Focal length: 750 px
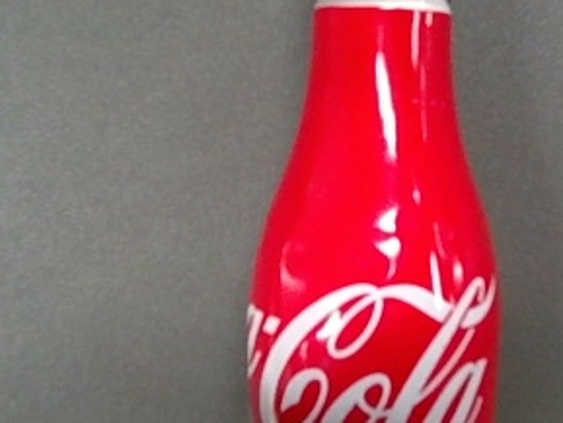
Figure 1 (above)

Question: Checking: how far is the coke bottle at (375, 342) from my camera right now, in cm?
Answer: 13.0

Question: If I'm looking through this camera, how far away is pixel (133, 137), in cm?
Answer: 18.5

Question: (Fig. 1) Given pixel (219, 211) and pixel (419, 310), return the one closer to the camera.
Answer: pixel (419, 310)

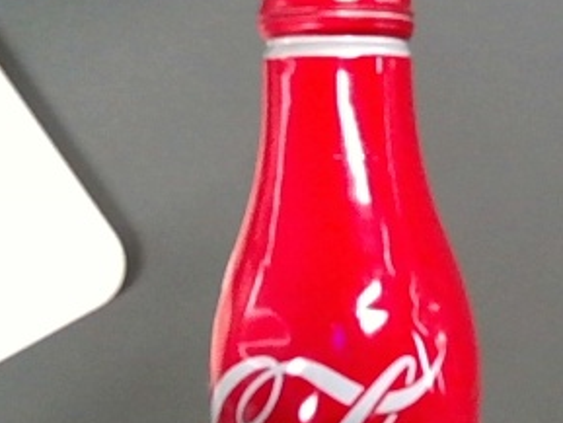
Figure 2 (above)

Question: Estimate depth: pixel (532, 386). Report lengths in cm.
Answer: 51.8

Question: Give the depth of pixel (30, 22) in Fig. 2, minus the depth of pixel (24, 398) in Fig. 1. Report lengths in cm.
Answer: 26.0

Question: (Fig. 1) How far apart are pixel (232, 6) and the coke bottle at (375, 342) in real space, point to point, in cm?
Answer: 8.9

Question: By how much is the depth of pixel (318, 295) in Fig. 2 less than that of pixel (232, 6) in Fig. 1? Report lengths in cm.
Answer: 5.7

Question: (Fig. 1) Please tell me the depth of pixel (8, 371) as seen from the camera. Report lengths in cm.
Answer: 19.8

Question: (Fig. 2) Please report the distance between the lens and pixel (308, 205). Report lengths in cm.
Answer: 12.4

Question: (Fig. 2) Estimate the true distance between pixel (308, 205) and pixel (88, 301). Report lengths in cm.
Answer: 39.8

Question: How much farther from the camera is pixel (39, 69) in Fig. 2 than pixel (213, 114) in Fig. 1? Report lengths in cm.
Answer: 28.3

